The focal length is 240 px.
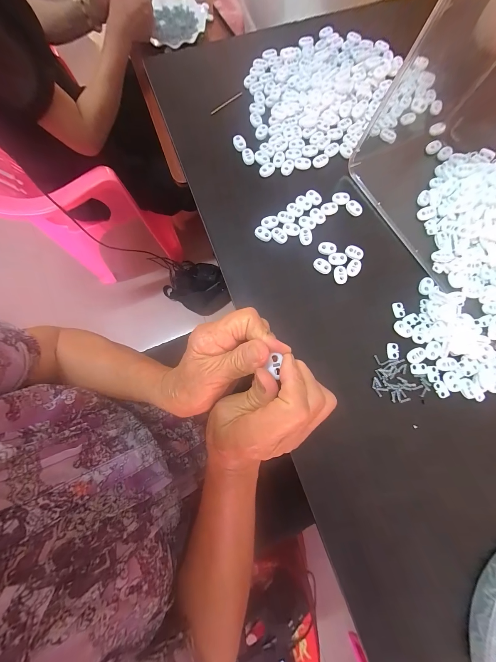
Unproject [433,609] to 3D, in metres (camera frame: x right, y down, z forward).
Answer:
(0.179, 0.270, 0.231)

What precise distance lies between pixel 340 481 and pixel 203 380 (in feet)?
0.63

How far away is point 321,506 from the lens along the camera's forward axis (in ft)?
0.82

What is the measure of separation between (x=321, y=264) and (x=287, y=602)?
63.5 cm

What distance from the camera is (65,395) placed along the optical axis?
22.9 centimetres

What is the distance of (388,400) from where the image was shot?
274 mm

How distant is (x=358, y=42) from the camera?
1.220 feet

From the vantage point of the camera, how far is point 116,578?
169 millimetres

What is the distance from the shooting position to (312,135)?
338 mm

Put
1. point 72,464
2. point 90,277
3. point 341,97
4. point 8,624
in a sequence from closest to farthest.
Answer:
point 8,624, point 72,464, point 341,97, point 90,277

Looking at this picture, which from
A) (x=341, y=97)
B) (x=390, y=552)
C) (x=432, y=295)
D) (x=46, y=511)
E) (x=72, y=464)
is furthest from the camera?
(x=341, y=97)

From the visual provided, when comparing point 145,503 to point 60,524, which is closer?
point 60,524

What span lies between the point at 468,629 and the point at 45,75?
1.06 m

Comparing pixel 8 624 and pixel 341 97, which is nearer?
pixel 8 624

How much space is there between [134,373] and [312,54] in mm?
515

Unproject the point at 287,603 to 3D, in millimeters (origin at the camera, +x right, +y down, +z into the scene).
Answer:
(77, 532, 467)

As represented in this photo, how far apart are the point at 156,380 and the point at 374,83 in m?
0.50

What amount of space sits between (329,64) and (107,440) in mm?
570

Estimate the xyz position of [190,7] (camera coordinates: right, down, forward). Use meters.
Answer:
(-0.160, -0.885, 0.680)

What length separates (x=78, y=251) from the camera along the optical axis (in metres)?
0.93

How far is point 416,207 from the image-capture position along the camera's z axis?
1.056 feet

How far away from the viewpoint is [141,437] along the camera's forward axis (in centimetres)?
25.3
